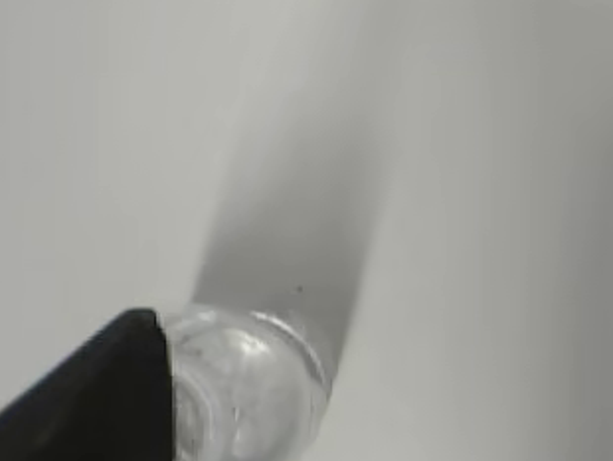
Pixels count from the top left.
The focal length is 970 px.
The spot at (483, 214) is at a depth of 38 centimetres.
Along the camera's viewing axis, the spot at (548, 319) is 37 centimetres out.
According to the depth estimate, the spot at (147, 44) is 40 centimetres from the camera.
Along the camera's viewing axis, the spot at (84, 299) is 39 centimetres out.
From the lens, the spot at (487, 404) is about 37 centimetres away.
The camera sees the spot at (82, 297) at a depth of 39 centimetres.
